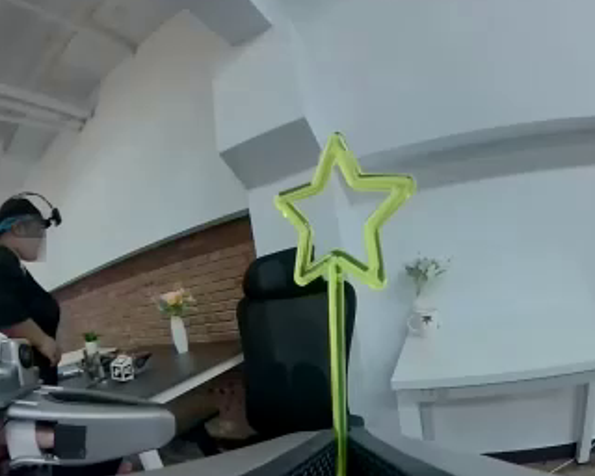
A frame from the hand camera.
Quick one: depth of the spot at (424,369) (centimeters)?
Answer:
around 60.6 centimeters
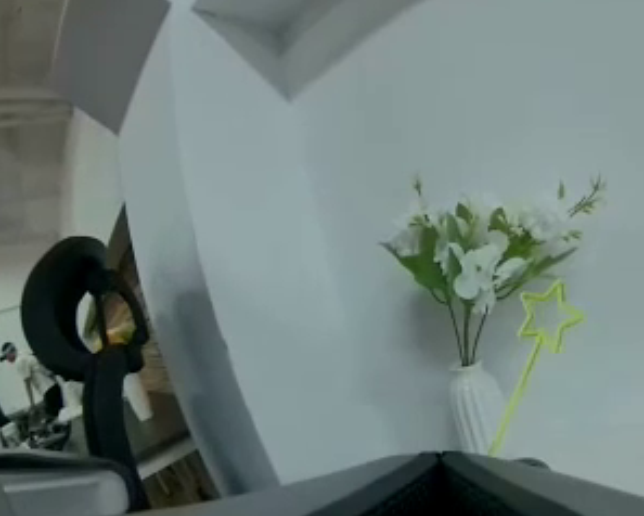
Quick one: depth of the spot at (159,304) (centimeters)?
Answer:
around 62.1 centimeters
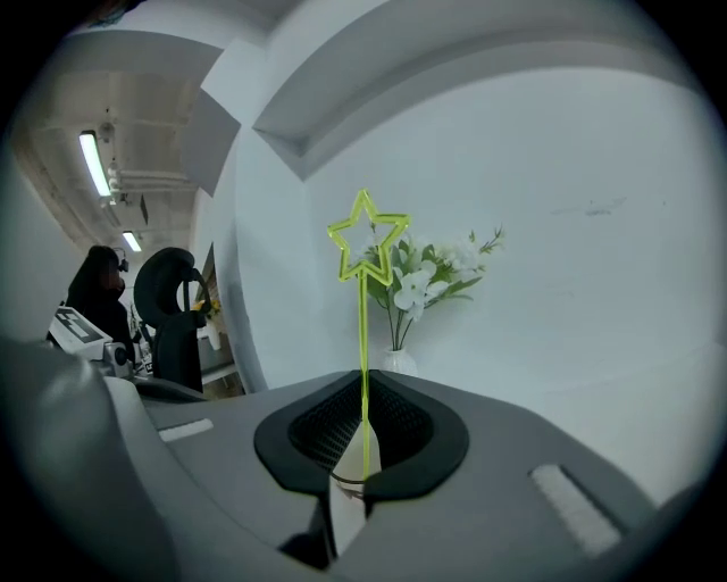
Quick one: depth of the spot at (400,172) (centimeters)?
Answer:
around 28.2 centimeters
